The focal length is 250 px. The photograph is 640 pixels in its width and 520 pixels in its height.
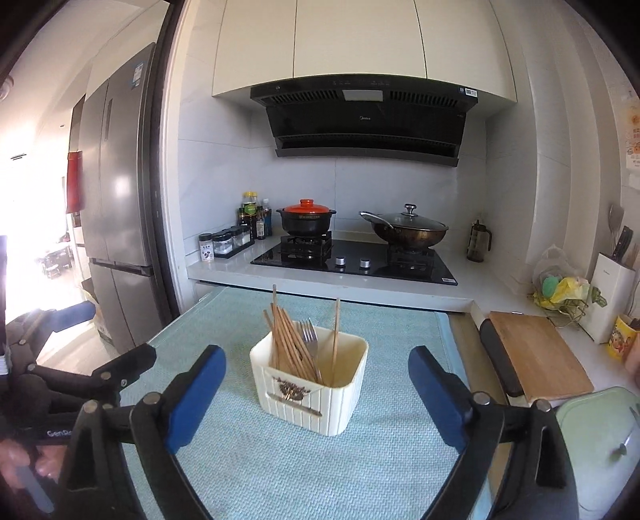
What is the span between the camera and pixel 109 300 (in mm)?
1098

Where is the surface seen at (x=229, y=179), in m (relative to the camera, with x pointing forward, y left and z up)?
(1.059, 0.416, 0.466)

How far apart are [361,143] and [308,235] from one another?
49.6cm

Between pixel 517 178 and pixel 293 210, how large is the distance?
90.7cm

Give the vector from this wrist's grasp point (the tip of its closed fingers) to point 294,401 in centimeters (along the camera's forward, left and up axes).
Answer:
(19.8, 3.3, -14.6)

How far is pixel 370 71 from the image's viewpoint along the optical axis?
2.029 feet

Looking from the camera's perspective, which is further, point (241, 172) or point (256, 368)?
point (241, 172)

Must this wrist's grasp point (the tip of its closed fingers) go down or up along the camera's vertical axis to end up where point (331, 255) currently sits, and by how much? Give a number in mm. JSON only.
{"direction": "up", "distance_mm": 123}

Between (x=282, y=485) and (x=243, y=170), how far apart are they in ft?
4.23

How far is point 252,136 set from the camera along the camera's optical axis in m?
1.17

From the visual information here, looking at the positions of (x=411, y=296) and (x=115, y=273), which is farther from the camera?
(x=115, y=273)

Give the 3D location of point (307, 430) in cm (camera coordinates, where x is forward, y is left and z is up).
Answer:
(34.7, 1.4, -25.1)

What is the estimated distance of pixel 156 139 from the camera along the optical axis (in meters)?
0.62

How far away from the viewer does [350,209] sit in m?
1.20

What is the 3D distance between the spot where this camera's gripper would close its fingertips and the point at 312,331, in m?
0.29

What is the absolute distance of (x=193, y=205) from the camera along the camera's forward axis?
0.85 m

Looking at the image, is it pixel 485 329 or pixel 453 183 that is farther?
pixel 453 183

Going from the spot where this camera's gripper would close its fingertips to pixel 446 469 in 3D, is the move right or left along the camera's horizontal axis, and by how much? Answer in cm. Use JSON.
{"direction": "right", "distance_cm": 19.6}

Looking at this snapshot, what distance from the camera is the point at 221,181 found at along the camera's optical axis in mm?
1003

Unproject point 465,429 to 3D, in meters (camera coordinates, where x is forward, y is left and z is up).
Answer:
(0.063, -0.053, -0.054)

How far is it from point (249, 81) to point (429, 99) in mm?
708

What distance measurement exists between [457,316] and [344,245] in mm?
618

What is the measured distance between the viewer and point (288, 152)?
108.3cm

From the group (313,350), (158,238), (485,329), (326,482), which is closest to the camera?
(326,482)

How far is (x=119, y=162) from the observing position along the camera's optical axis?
28.51 inches

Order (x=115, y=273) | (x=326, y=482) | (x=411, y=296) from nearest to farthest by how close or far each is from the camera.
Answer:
(x=326, y=482)
(x=411, y=296)
(x=115, y=273)

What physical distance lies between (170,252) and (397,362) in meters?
0.81
